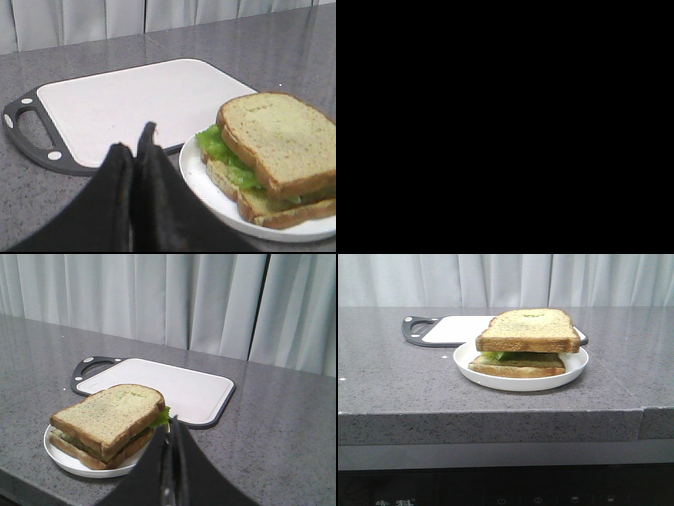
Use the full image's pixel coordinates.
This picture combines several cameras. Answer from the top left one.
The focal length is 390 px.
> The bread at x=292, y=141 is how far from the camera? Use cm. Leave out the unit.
38.8
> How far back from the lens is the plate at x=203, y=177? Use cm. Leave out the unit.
42.7
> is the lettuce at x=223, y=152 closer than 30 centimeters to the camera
No
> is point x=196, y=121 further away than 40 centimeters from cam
Yes
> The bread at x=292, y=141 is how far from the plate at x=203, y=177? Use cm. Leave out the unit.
9.8
